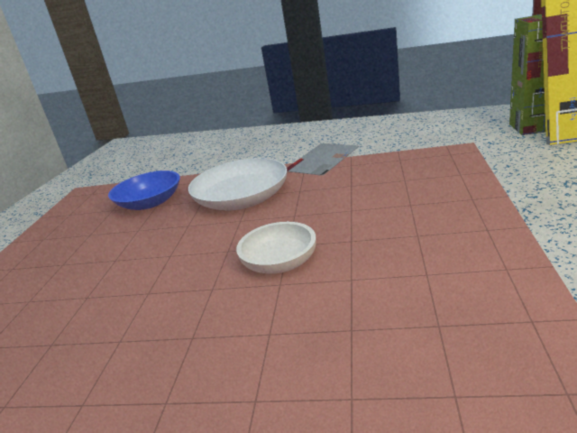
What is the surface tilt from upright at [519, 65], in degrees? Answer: 0
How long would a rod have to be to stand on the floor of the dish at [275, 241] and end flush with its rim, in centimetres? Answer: 1.1
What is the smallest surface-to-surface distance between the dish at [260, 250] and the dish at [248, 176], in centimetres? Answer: 5.6
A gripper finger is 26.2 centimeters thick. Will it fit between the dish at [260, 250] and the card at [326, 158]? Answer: No.
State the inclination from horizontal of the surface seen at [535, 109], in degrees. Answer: 90
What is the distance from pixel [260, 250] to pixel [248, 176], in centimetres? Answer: 16.1
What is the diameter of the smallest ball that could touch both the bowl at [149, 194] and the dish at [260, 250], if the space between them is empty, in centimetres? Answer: 14.1
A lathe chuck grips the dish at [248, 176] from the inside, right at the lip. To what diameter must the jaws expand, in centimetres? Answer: 10.2
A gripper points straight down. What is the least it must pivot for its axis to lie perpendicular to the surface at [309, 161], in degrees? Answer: 0
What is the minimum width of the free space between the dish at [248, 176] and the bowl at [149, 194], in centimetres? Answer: 1.5
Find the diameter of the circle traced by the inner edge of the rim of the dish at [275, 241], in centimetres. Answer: 5.7
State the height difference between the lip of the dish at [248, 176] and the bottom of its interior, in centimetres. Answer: 1.5
